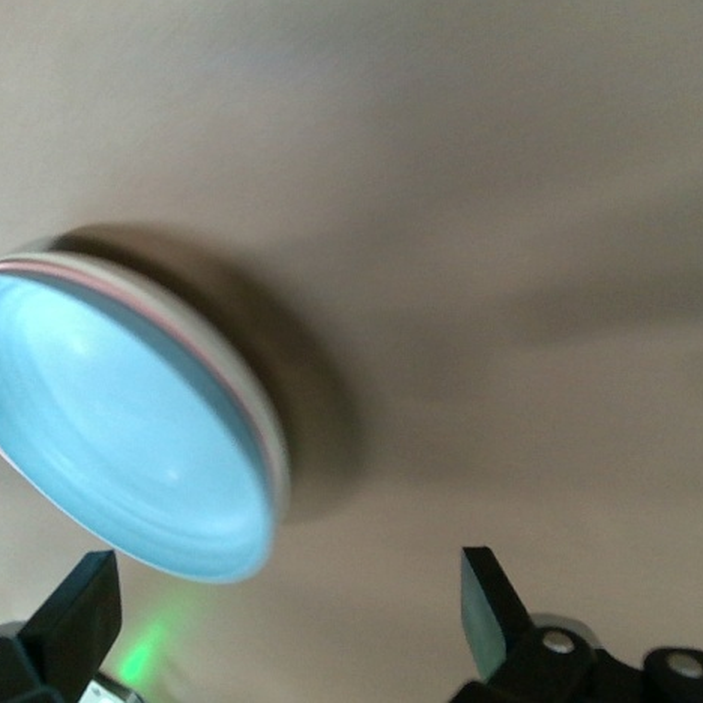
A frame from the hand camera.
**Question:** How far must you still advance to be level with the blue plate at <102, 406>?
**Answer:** 15.7 centimeters

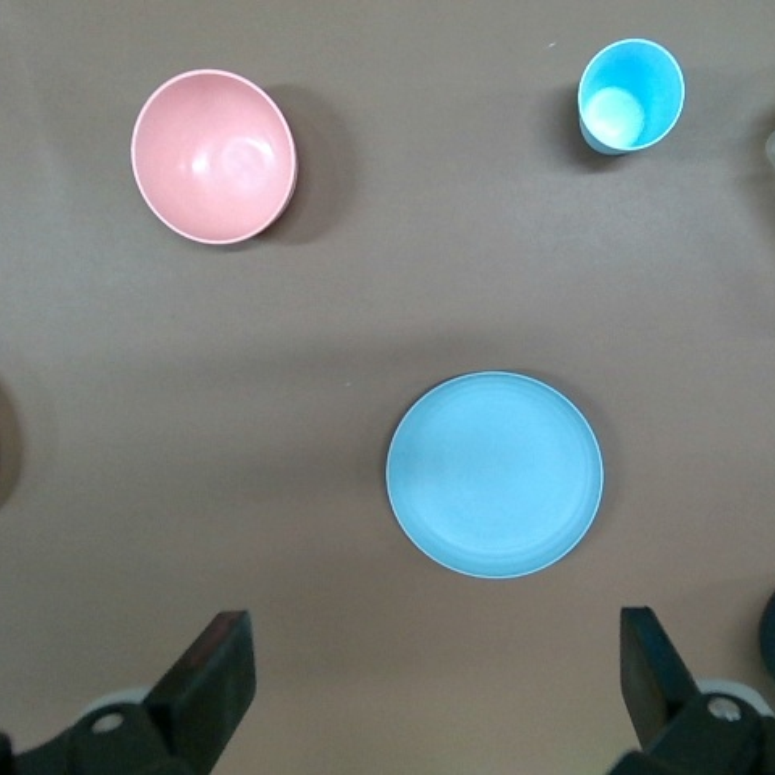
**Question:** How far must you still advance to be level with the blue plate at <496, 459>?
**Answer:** 42.7 centimeters

